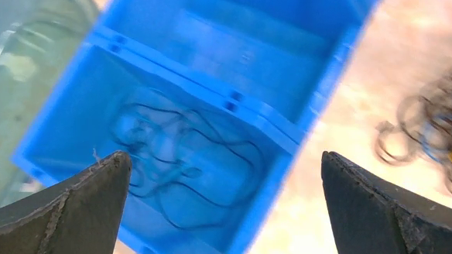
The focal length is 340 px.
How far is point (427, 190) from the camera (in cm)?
34.3
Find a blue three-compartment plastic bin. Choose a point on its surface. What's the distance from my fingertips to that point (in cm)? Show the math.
Where the fingertips would meet: at (224, 161), depth ≈ 14.9 cm
Blue three-compartment plastic bin: at (195, 87), depth ≈ 30.3 cm
Ahead = object depth - fingertip depth = 30.3 - 14.9 = 15.4 cm
Right of the fingertips ≈ -2.6 cm
Down from the fingertips ≈ -4.7 cm
Distance = √(ahead² + right² + down²) = √(15.4² + (-2.6)² + (-4.7)²) = 16.3 cm
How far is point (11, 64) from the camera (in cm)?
49.8
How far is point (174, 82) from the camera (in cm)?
30.8
